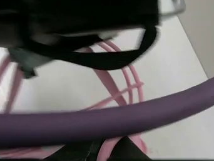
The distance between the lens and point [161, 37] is 649 mm.
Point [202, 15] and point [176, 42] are 94 mm apart.
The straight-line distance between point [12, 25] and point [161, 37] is 579 mm.
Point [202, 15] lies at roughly 620 mm from the camera.
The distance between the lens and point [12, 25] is 108 mm.
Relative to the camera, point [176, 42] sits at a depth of 663 mm.
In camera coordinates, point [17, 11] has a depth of 97 mm.
